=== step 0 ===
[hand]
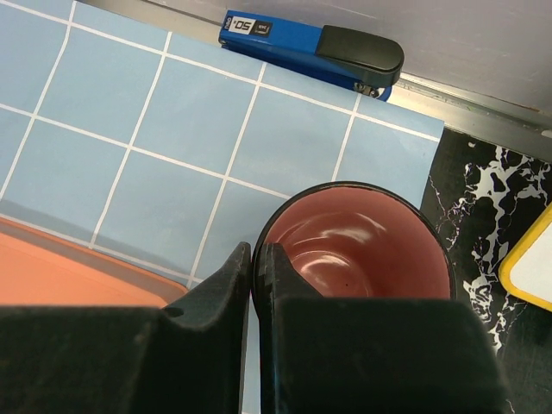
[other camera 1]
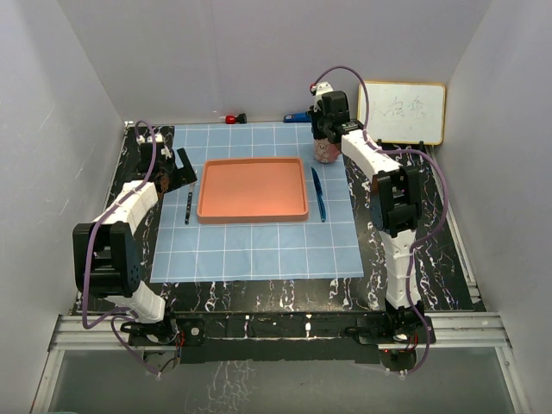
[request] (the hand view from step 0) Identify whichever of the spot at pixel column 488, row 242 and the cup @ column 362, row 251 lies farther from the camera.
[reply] spot at pixel column 488, row 242
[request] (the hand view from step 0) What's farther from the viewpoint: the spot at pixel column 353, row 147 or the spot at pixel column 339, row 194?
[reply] spot at pixel column 353, row 147
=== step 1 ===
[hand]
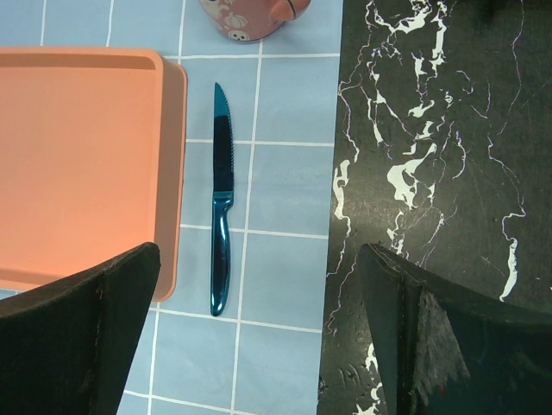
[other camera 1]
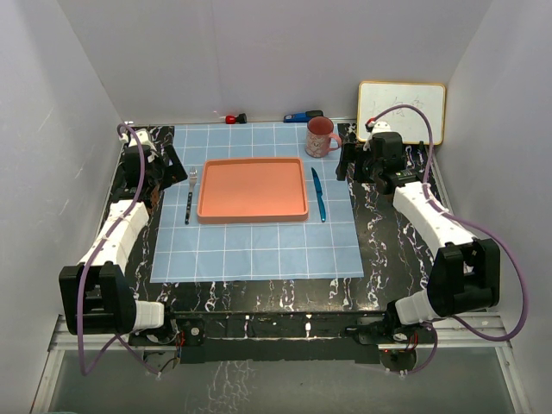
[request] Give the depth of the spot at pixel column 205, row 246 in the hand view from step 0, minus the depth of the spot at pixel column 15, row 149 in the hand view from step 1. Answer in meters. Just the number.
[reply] -0.082
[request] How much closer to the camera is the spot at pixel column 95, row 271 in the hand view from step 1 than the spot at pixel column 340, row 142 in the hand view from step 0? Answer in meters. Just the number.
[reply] 0.170
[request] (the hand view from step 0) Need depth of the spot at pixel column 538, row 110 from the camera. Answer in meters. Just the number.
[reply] 0.290
